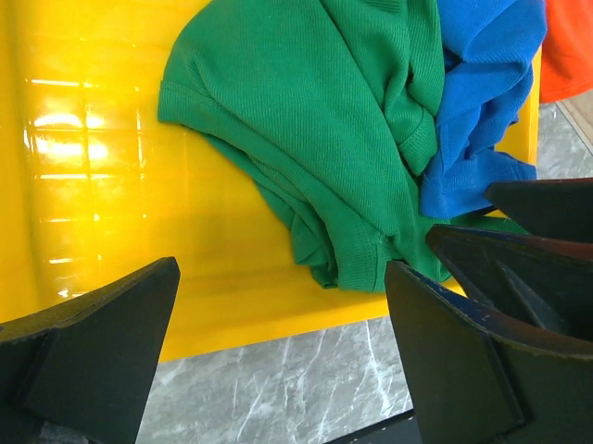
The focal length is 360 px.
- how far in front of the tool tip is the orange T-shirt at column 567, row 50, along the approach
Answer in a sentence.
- Only counting the approach direction, the orange T-shirt at column 567, row 50 is forward of the fingertip plane by 0.237 m.
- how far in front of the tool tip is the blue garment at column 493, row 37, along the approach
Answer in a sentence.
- Only counting the approach direction, the blue garment at column 493, row 37 is forward of the fingertip plane by 0.134 m.
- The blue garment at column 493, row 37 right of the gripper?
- Yep
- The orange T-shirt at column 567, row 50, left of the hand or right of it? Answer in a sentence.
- Horizontally, the orange T-shirt at column 567, row 50 is offset from the gripper to the right.
